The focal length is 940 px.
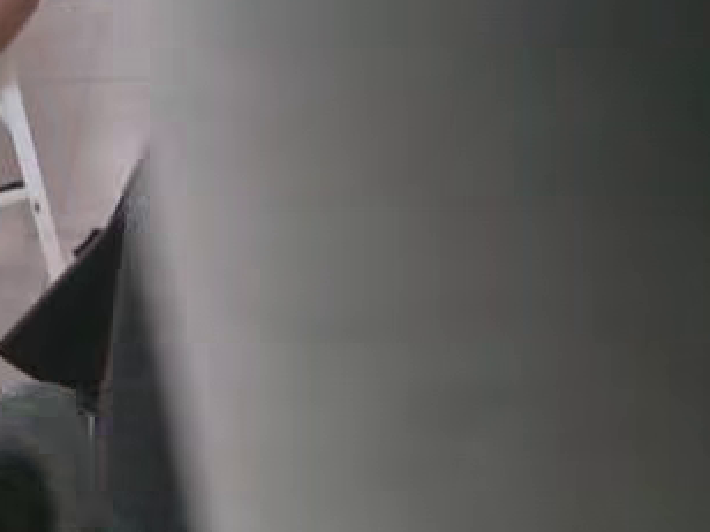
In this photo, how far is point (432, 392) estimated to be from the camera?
5.9 cm

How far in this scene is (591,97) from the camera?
0.237ft

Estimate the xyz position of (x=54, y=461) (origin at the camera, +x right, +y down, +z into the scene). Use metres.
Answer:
(-0.026, 0.017, 0.079)

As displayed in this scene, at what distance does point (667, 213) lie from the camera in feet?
0.24

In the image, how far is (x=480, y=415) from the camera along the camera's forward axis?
2.31 inches

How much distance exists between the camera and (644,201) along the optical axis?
0.07m

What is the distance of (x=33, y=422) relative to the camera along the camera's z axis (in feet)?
0.26

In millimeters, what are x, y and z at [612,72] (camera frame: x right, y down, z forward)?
(19, -14, 71)

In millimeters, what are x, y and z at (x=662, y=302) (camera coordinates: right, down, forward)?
(18, 2, 57)

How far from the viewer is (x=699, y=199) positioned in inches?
2.84

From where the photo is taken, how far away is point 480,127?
0.07 meters

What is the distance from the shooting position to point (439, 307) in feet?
0.19
